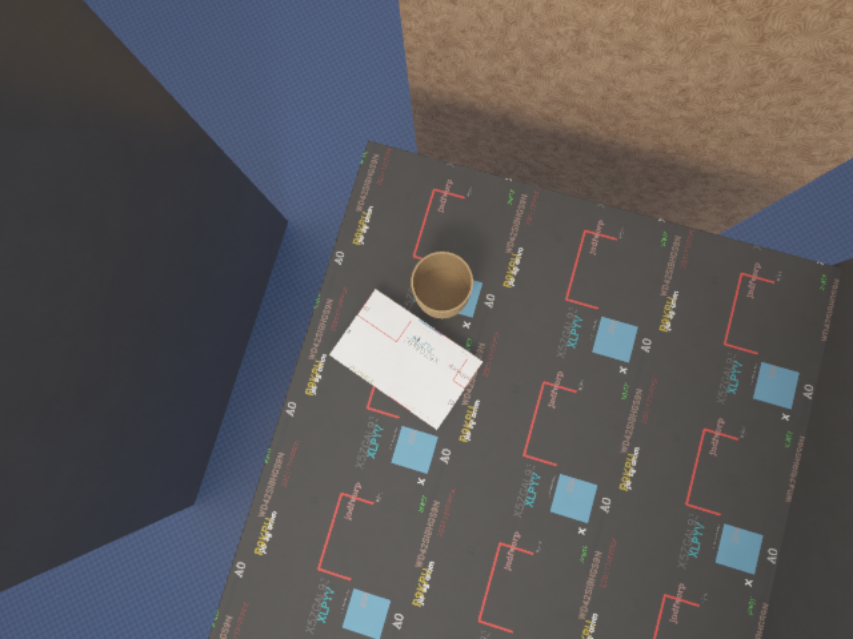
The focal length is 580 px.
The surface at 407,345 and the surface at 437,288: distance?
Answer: 10 cm.
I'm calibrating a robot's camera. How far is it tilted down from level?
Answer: 83°.
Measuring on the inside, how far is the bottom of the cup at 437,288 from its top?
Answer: 8 cm.
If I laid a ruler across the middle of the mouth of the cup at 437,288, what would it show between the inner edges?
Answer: 8 cm.
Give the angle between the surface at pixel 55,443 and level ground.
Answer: 90°.
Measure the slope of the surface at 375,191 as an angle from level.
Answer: 0°.
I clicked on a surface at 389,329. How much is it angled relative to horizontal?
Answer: 0°.
